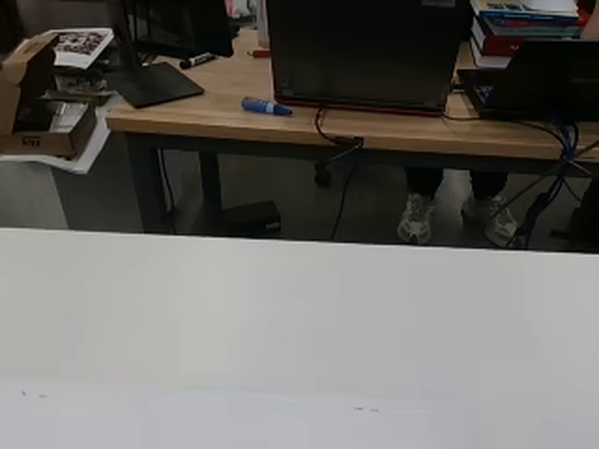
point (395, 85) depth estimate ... 1.143 m
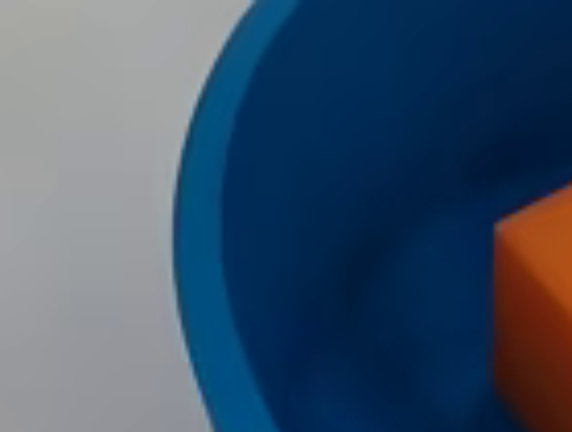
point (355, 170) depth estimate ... 0.217 m
